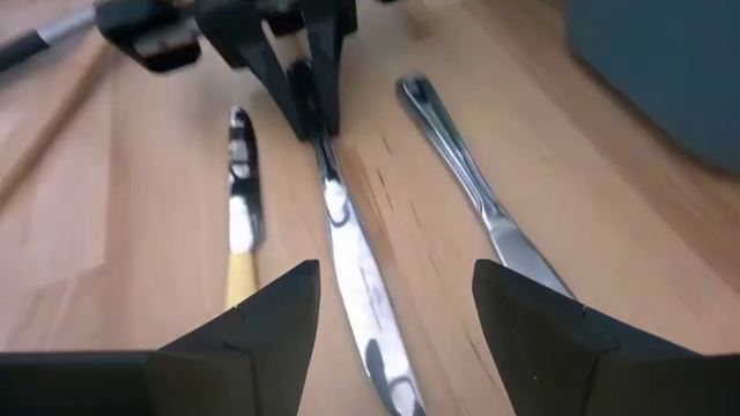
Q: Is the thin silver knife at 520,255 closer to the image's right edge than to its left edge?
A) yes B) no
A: A
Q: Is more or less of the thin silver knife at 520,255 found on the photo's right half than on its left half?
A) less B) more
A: B
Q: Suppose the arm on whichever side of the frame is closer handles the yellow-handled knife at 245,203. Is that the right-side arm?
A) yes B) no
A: B
